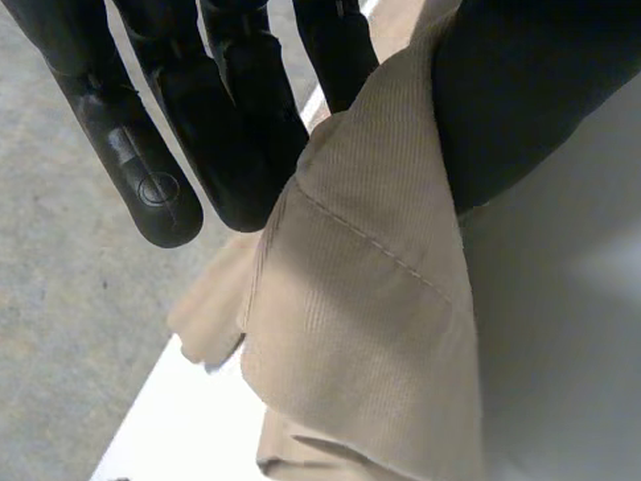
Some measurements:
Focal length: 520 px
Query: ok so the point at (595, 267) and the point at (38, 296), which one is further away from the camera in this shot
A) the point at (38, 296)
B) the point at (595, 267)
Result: A
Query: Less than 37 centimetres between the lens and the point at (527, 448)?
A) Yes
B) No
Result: A
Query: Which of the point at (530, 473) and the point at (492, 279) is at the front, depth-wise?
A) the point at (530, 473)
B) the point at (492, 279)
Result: A
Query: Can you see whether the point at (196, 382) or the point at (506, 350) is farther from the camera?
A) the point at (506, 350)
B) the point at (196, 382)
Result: B
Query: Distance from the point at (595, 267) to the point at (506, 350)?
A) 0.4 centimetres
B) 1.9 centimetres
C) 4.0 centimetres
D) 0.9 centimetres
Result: C
